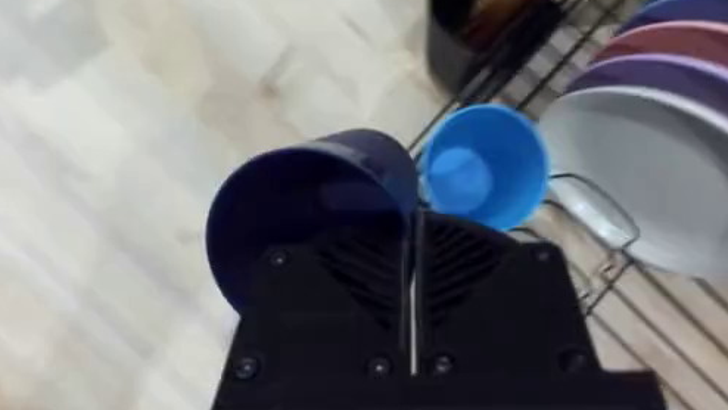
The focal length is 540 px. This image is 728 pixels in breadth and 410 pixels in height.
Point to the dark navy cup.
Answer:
(307, 208)

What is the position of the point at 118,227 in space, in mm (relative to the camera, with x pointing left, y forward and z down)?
(186, 428, 17)

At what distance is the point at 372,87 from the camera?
430 mm

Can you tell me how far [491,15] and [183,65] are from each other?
241 mm

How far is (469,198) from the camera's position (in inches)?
16.12

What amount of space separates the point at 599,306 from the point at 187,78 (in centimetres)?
37.7

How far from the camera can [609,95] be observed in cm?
31.8

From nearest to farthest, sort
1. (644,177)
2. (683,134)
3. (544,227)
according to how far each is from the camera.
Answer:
(683,134), (644,177), (544,227)

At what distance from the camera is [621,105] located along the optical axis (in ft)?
1.077

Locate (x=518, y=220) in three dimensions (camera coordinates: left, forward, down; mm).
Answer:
(-91, 314, 9)

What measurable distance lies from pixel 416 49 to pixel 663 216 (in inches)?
8.95

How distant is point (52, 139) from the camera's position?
42.8 cm

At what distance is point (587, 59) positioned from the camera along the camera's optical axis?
1.399 feet

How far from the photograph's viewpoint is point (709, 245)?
36.2cm

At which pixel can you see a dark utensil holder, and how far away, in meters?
(494, 8), 0.336 meters

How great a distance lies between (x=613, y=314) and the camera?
43.3 cm

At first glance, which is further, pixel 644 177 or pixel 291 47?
pixel 291 47

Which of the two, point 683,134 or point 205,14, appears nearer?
point 683,134

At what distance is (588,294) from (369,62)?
0.260 m

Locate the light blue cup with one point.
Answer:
(479, 177)
